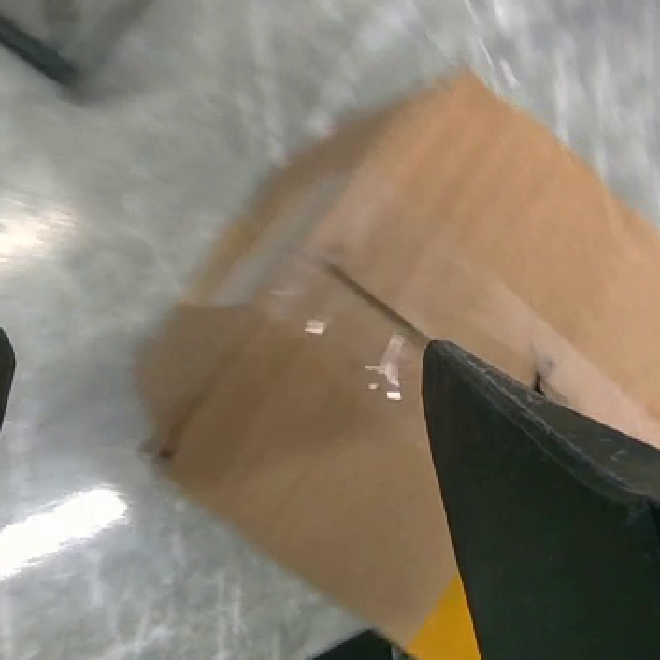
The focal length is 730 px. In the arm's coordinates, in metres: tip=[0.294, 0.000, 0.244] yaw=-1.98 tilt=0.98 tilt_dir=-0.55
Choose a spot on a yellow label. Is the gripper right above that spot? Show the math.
Yellow label: at (445, 642)
Where the gripper would land: (140, 338)
Gap right in the picture ~ 0.083 m
Gap up in the picture ~ -0.088 m
Picture right, in the arm's axes = (cos(yaw), sin(yaw)) = (cos(-1.98), sin(-1.98)) = (-0.398, -0.917)
Picture up, in the arm's axes = (-sin(yaw), cos(yaw)) = (0.917, -0.398)
Move = gap right * picture right + gap up * picture up = 0.083 * (-0.398, -0.917) + (-0.088) * (0.917, -0.398) = (-0.114, -0.041) m
Goal = tip + move = (0.294, 0.000) + (-0.114, -0.041) = (0.180, -0.041) m
Length of the move = sqrt((-0.114)**2 + (-0.041)**2) = 0.121 m
Lined up (within 0.02 m)? 0.121 >= 0.02, so no
